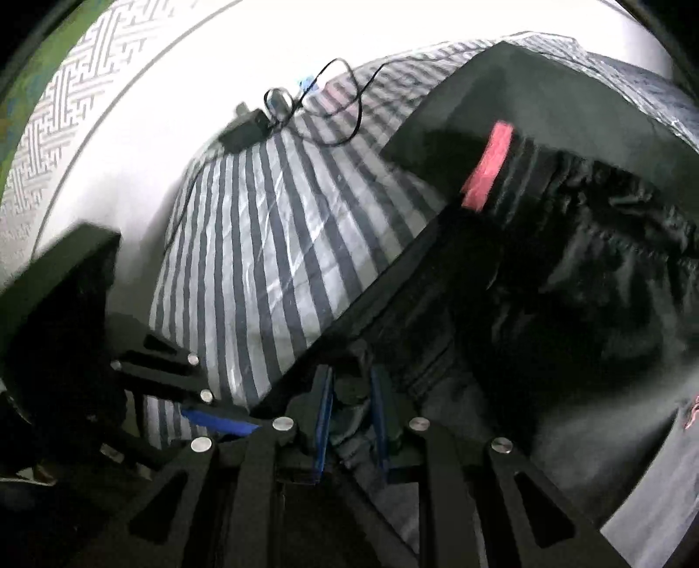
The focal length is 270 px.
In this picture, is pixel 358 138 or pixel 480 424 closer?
pixel 480 424

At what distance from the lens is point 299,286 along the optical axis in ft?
0.65

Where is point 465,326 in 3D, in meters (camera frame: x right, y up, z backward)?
(0.061, -0.013, -0.134)

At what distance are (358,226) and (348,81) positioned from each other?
0.33 metres

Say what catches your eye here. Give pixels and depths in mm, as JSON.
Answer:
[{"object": "charger block", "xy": [245, 130], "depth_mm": 315}, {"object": "white wall", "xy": [153, 130], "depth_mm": 319}]

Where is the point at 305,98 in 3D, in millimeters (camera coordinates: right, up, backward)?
(-75, 337, -351)

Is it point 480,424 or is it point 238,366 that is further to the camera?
point 238,366

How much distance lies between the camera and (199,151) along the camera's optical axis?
40.5 cm

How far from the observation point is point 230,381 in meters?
0.19

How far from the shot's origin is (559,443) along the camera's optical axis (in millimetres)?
88

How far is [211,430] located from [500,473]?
0.648 feet

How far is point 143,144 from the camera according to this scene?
0.33m

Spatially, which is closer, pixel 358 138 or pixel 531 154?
pixel 531 154

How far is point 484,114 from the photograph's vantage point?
136 millimetres

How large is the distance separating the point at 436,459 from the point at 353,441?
7.7cm

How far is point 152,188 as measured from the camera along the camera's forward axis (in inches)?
16.79

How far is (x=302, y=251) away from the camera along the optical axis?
0.21m

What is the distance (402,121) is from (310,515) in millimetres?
347
